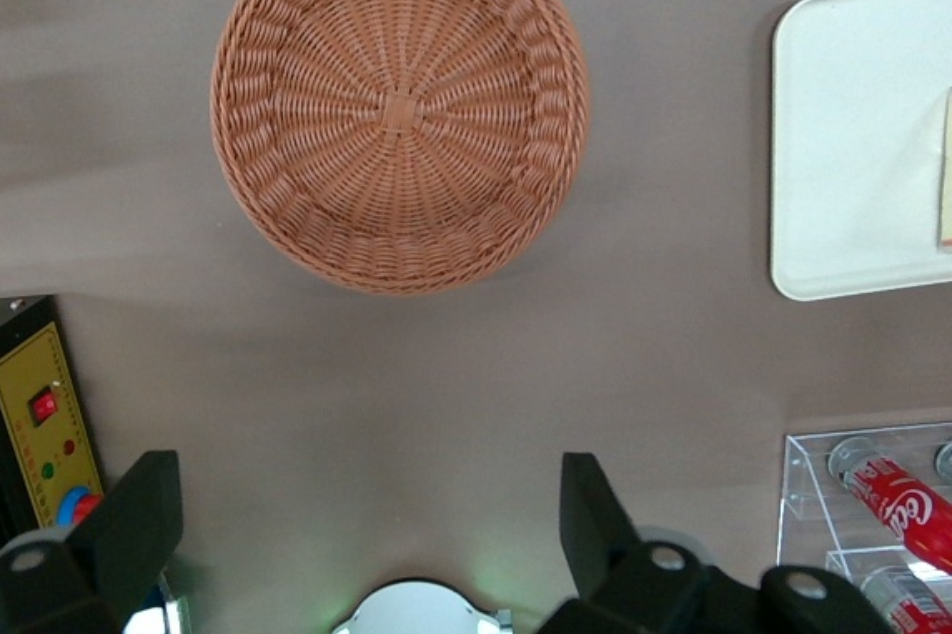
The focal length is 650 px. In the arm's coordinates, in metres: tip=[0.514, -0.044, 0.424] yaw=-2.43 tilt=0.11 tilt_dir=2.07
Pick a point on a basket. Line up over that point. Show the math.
Basket: at (398, 99)
Going straight down, the gripper lands at: (417, 187)
Offset right in the image ≈ -0.016 m
Offset up in the image ≈ 0.075 m
Image right, in the arm's axes = (cos(yaw), sin(yaw)) = (cos(-2.43), sin(-2.43)) = (-0.757, -0.653)
Image up, in the arm's axes = (-sin(yaw), cos(yaw)) = (0.653, -0.757)
Move = offset right * image right + offset up * image up = -0.016 * (-0.757, -0.653) + 0.075 * (0.653, -0.757) = (0.061, -0.046) m
New position = tip + move = (0.514, -0.044) + (0.061, -0.046) = (0.575, -0.090) m
Length of the move = sqrt(0.061^2 + (-0.046)^2) = 0.076 m
Lined up before the move (within 0.02 m)? 0.076 >= 0.02, so no
